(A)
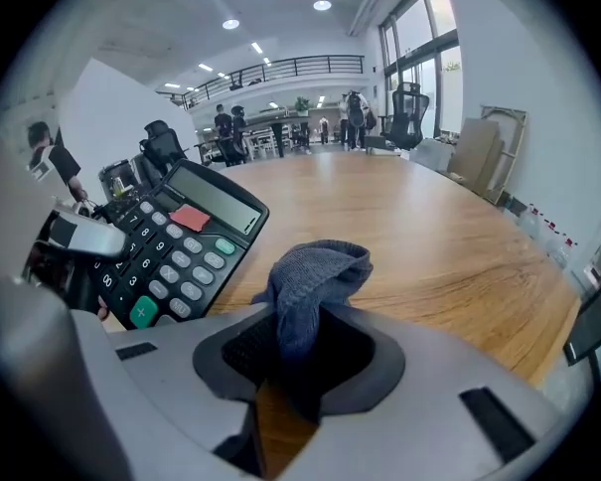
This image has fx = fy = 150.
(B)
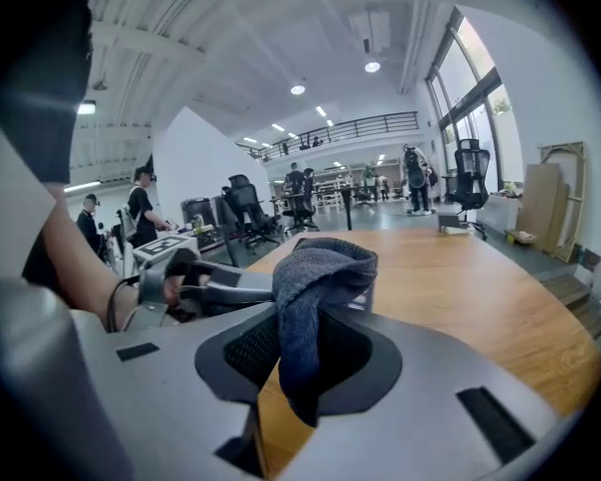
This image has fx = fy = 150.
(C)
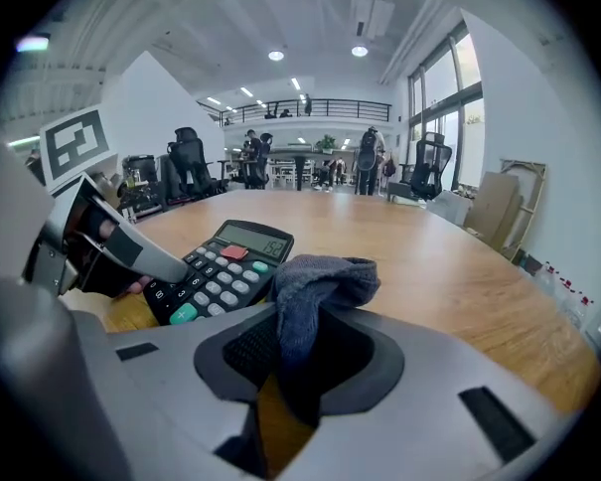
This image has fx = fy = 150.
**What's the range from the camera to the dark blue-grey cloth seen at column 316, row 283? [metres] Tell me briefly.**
0.086 metres or so.

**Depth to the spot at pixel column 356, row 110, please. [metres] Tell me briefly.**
Looks like 4.360 metres.

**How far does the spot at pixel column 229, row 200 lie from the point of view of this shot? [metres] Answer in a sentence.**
Its depth is about 0.584 metres.

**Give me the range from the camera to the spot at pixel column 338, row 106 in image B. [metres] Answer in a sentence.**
Its depth is about 4.490 metres.

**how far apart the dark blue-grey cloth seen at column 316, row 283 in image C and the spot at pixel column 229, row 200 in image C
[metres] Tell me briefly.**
Just about 0.615 metres.

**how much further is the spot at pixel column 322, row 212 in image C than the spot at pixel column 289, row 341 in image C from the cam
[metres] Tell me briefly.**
0.351 metres behind.

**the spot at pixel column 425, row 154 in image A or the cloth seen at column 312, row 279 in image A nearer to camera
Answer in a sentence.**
The closer one is the cloth seen at column 312, row 279 in image A.

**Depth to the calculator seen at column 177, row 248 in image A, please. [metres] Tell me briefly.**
Roughly 0.108 metres.

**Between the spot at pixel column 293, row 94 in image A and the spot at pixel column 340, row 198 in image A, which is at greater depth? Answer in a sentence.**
That's the spot at pixel column 293, row 94 in image A.

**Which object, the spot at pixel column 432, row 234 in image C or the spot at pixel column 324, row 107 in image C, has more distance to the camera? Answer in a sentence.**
I think the spot at pixel column 324, row 107 in image C.

